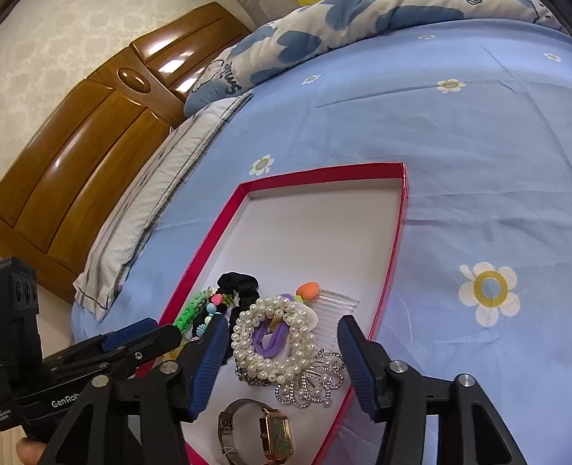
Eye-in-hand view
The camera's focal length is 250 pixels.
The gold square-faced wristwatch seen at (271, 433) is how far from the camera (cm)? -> 11.3
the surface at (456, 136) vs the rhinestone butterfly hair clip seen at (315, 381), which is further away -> surface at (456, 136)
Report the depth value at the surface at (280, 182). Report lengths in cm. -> 28.8
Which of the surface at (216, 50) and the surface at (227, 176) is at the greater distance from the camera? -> surface at (216, 50)
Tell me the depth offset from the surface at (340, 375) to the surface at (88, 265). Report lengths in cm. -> 44.2
